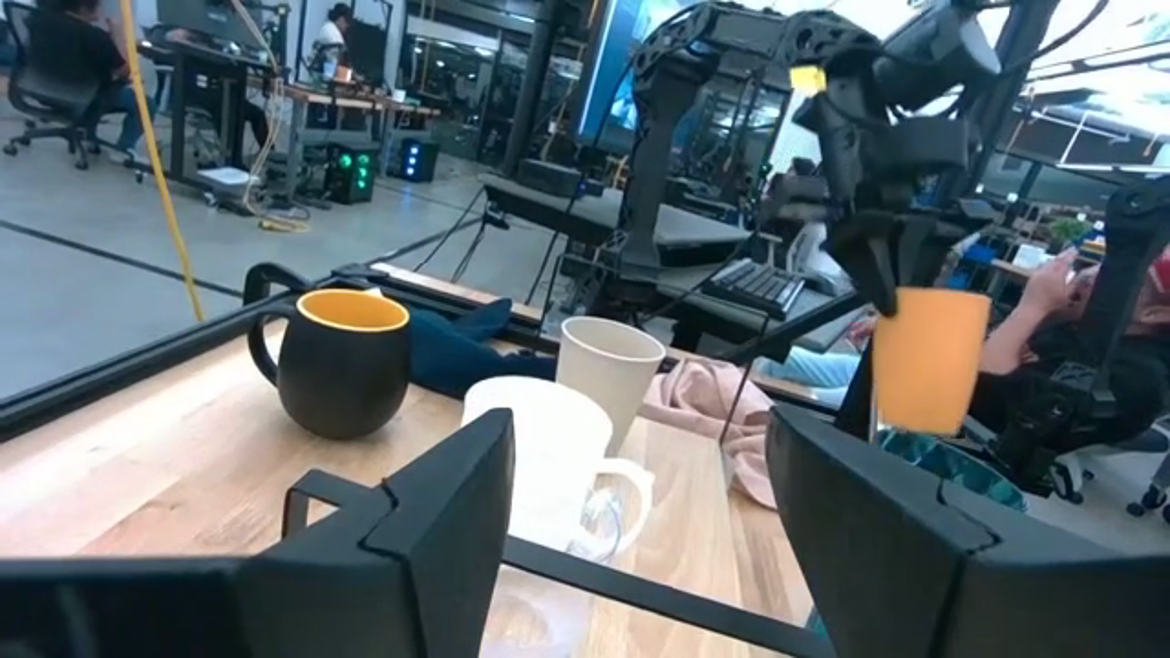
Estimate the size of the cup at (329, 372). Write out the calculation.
Actual span ≈ 12.6 cm
Edge pixels: (329, 289), (329, 437)
Span in pixels = 437 - 289 = 148 px
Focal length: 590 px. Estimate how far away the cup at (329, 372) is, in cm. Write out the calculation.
Depth = focal length × actual span / span in pixels = 590 × 12.6 / 148 = 50.2 cm
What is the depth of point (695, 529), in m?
0.445
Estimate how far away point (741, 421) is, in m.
0.694
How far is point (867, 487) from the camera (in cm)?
7.4
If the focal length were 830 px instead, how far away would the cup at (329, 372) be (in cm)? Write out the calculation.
Depth = focal length × actual span / span in pixels = 830 × 12.6 / 148 = 70.7 cm
